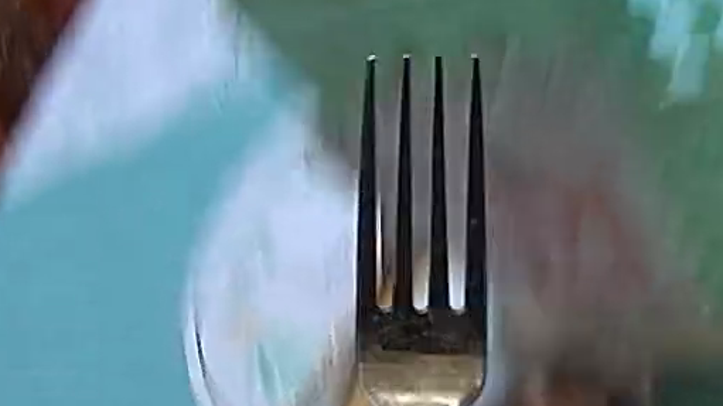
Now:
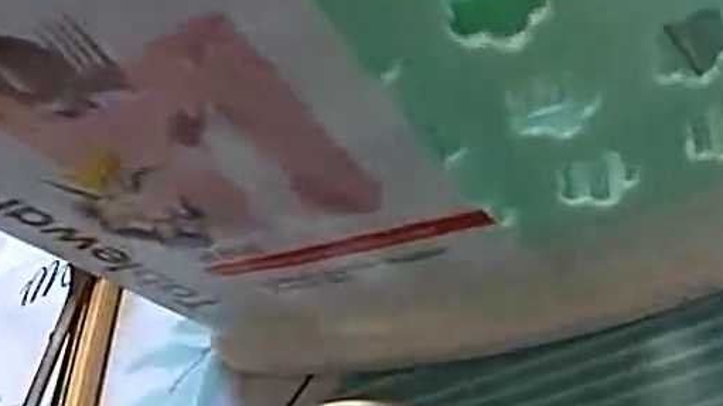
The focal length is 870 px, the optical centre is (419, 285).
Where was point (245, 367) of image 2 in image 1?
[515, 346]
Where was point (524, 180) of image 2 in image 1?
out of view
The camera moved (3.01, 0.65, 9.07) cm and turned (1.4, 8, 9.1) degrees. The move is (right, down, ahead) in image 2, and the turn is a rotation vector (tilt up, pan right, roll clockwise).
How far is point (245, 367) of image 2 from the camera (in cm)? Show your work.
In image 1: (515, 346)
Lens distortion: small
Without the rotation = (515, 346) rotated by (-1.4, -8, -9.1) degrees = (404, 361)
Disparity in x = 404 - 245 = 159 px
Pixels from centre = 404 - 419 = -15 px
Depth = (focal length * move right - pixels from centre * move ahead) / disparity = (870 * 3.01 - (-15) * 9.07) / 159 = (2618.7 - (-136.05)) / 159 = 2754.75 / 159 = 17.3 cm
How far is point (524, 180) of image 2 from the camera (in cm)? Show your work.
In image 1: out of view, so can't triangulate
Depth ≈ 10.8 cm
